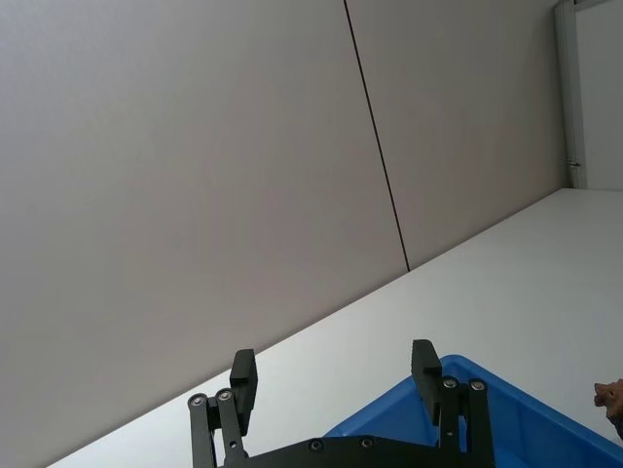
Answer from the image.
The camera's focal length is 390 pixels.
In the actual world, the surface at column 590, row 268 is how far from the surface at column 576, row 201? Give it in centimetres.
26.6 cm

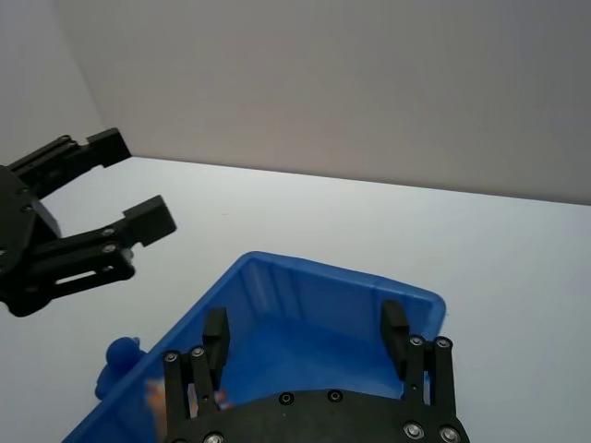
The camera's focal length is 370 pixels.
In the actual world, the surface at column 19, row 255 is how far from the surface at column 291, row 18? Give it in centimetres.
43.6 cm

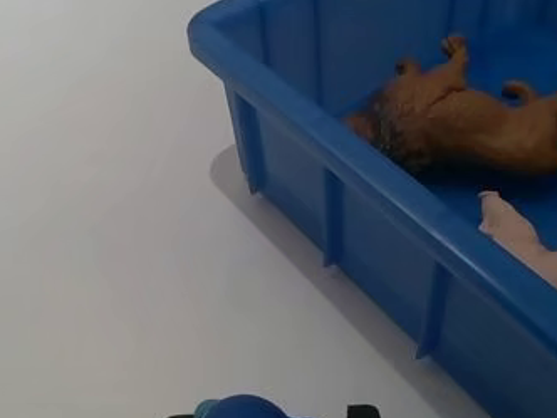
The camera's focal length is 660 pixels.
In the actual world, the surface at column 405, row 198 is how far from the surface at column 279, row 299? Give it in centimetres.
8.4 cm

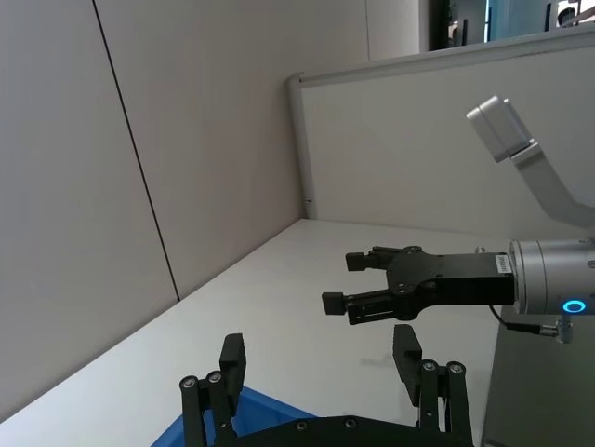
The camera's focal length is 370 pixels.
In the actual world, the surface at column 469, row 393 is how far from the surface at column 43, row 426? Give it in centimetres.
47.8 cm

